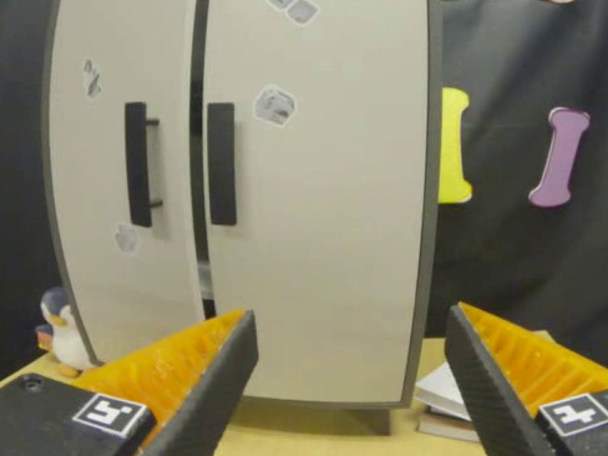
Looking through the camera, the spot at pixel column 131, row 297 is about 51 cm away.
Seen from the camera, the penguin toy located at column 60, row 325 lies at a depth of 69 cm.
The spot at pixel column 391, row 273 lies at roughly 46 cm from the camera.
